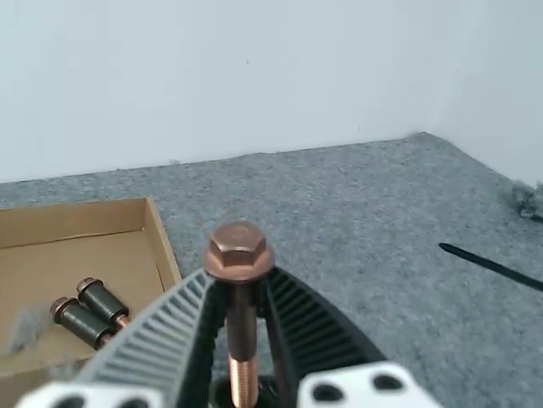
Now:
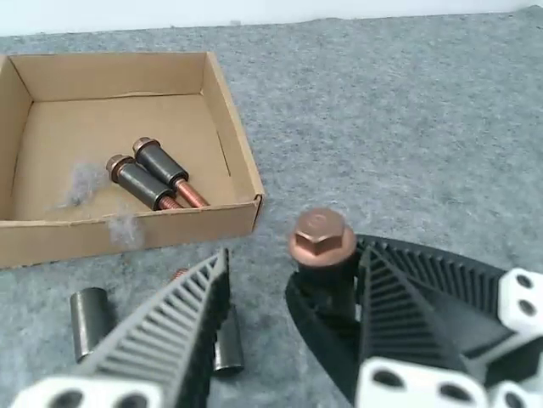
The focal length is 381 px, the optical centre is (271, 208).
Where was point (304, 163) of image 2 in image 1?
hidden
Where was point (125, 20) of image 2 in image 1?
[75, 167]
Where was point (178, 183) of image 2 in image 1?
[119, 319]
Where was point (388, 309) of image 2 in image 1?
on the gripper
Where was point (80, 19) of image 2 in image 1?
[32, 169]
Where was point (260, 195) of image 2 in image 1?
hidden
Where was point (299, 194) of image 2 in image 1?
hidden
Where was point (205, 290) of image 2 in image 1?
on the gripper
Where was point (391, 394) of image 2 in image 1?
on the gripper
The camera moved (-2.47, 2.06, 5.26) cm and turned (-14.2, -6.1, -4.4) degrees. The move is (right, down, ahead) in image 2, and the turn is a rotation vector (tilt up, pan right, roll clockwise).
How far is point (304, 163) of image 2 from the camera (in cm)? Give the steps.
In image 1: hidden, so can't triangulate
Depth ≈ 33.6 cm
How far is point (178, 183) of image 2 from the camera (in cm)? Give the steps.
In image 1: (119, 319)
Lens distortion: small
Corrected for the turn = (119, 319) rotated by (14.2, 6.1, 4.4) degrees = (165, 210)
Disparity in y = 210 − 183 = 27 px
Pixels from centre = 210 − 208 = 2 px
Depth = (focal length × move down − pixels from centre × move ahead) / disparity = (381 × 2.06 − 2 × 5.26) / 27 = (784.86 − 10.52) / 27 = 774.34 / 27 = 28.7 cm
